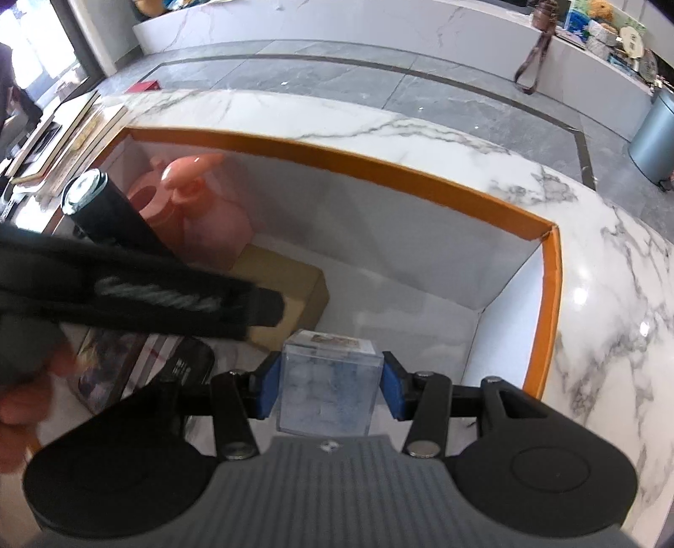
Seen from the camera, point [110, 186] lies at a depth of 12.7 cm.
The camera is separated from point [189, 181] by 17.4 cm.
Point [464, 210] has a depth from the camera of 13.4 cm.
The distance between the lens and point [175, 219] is 19.3 cm.
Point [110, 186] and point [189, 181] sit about 5.4 cm from each other.
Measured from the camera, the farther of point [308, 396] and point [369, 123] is point [369, 123].
